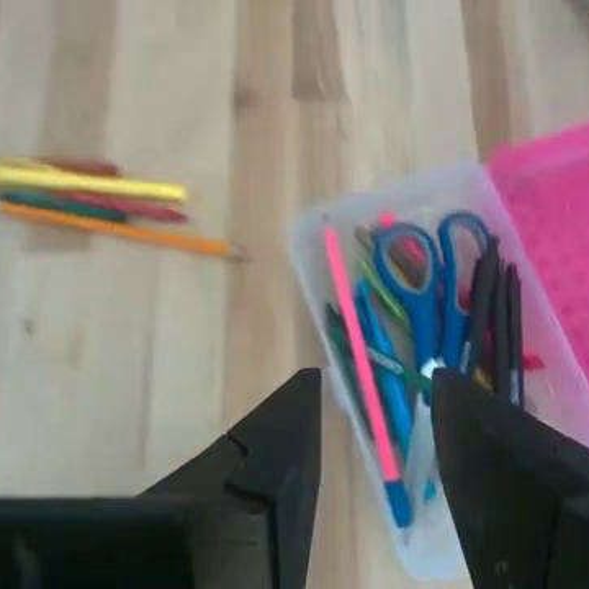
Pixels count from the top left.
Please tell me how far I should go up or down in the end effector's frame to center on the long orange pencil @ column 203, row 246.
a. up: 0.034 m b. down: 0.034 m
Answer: b
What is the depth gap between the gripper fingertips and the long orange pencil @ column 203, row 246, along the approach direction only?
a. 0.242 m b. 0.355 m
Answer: a
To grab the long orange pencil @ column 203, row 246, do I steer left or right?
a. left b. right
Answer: a
